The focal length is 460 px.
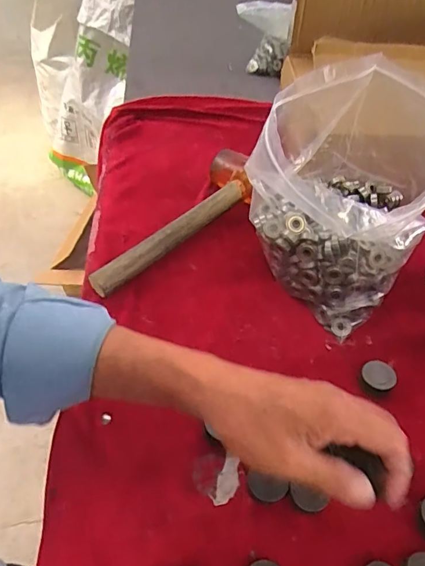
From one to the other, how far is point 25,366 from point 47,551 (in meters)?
0.141

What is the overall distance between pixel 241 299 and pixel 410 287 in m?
0.194

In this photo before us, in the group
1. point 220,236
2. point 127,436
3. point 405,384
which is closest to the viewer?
point 127,436

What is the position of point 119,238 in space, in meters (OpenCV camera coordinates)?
(-0.114, -0.055, 0.567)

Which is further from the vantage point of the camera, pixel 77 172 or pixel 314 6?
pixel 77 172

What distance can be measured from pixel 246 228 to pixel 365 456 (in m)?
0.341

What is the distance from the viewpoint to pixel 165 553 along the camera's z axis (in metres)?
0.340

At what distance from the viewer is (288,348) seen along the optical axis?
47.9 centimetres

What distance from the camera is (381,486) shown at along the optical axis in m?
0.291

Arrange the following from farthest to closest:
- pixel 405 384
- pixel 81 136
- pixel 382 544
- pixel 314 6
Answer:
pixel 81 136 > pixel 314 6 > pixel 405 384 > pixel 382 544

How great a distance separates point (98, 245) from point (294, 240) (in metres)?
0.245

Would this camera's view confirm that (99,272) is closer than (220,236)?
Yes

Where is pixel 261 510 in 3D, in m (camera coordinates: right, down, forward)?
(0.039, 0.180, 0.362)

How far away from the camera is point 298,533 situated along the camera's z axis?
352mm

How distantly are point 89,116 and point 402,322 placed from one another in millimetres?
1405

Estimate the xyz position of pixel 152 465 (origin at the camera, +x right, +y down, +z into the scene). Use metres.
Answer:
(-0.050, 0.153, 0.389)

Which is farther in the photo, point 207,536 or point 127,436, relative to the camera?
point 127,436

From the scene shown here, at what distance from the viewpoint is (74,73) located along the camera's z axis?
1.585 metres

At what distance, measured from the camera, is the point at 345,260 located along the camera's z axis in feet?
1.475

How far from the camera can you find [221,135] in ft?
2.521

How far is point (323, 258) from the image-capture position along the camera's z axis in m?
0.454

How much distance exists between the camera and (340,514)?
0.361 m

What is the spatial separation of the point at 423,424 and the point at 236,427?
0.785 ft
